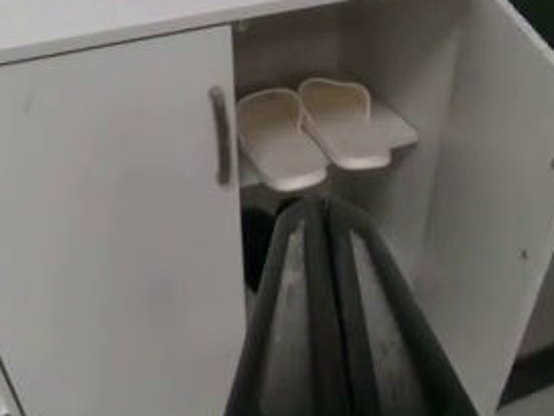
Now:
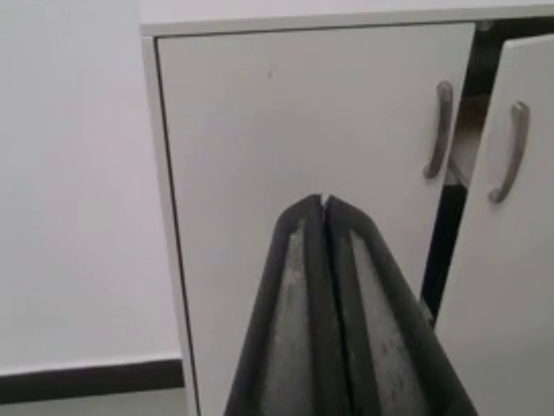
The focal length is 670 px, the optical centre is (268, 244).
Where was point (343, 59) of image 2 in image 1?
[102, 80]
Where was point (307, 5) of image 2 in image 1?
[50, 29]
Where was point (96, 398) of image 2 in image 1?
out of view
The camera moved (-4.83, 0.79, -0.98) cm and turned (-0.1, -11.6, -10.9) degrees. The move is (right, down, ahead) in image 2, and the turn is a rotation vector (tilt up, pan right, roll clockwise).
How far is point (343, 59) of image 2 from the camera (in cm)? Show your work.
Same point in image 1: (102, 80)
Lens distortion: small
Corrected for the turn = (102, 80) rotated by (0.1, 11.6, 10.9) degrees = (273, 68)
Parallax in x = 273 - 343 = -70 px
Pixels from centre = 273 - 268 = 5 px
Depth = (focal length * move right - pixels from centre * move ahead) / parallax = (670 * (-4.83) - 5 * (-0.98)) / (-70) = (-3236.1 - (-4.9)) / (-70) = -3231.2 / (-70) = 46.2 cm
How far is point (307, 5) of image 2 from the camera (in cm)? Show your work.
Same point in image 1: (50, 29)
Lens distortion: small
Corrected for the turn = (50, 29) rotated by (0.1, 11.6, 10.9) degrees = (234, 12)
Parallax in x = 234 - 307 = -73 px
Pixels from centre = 234 - 268 = -34 px
Depth = (focal length * move right - pixels from centre * move ahead) / parallax = (670 * (-4.83) - (-34) * (-0.98)) / (-73) = (-3236.1 - 33.32) / (-73) = -3269.42 / (-73) = 44.8 cm
